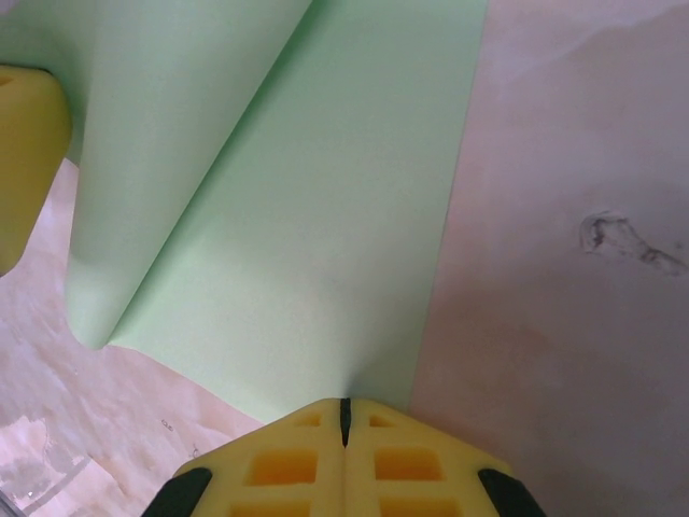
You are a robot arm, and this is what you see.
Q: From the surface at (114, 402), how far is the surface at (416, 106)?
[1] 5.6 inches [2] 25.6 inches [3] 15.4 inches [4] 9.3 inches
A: 1
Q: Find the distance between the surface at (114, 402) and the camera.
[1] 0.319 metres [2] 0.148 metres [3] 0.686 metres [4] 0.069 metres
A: 2
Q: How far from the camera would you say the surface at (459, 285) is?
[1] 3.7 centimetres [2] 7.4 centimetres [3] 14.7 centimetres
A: 2
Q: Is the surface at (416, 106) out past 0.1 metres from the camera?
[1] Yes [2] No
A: 2
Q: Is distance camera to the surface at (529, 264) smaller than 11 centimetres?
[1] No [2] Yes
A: 2
